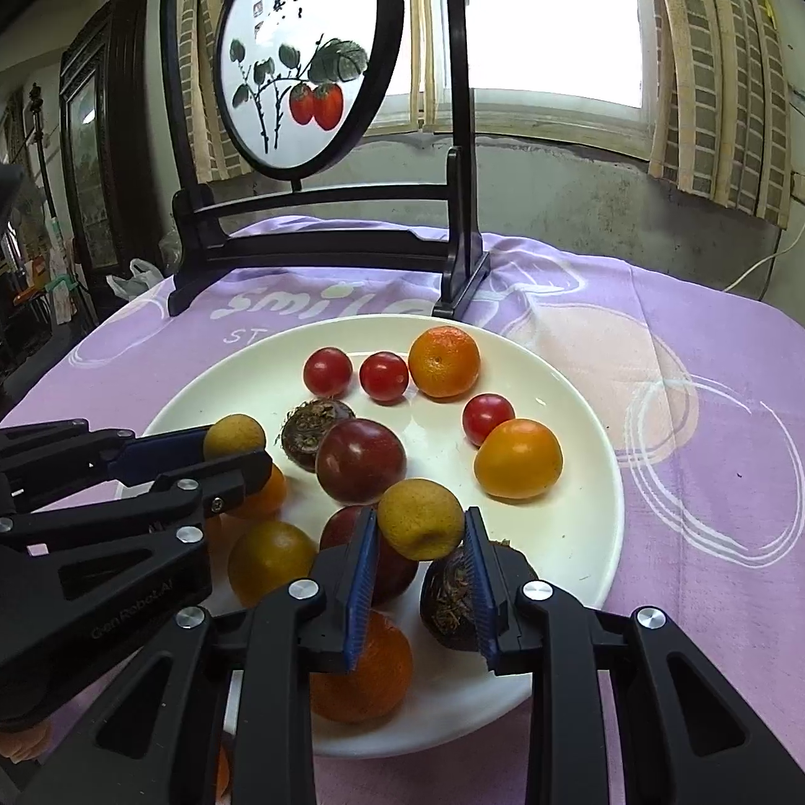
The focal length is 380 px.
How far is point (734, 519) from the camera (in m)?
0.153
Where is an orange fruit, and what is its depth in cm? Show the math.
Pixel: (444, 359)
Endpoints: (433, 327), (455, 396)
Span in pixels = sqrt((455 - 433)**2 + (396 - 327)**2) = 72 px
Physical span ~ 4.4 cm
Depth = focal length * physical span / span in pixels = 380 * 4.4 / 72 = 23.2 cm
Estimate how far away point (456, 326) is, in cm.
24.8
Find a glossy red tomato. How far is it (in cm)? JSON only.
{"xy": [327, 370], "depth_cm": 22.8}
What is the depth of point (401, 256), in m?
0.332
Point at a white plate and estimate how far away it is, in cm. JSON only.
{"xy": [568, 532], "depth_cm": 15.8}
